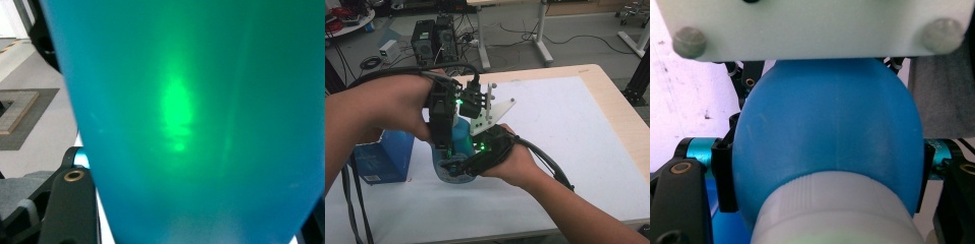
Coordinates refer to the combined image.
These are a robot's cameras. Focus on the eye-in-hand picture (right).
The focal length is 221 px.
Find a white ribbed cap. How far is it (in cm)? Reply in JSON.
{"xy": [832, 211], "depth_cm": 5.0}
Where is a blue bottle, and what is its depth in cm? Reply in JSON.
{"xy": [832, 126], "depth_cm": 6.5}
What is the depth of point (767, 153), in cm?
6.7
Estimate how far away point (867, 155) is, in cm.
6.5
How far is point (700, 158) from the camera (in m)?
0.087
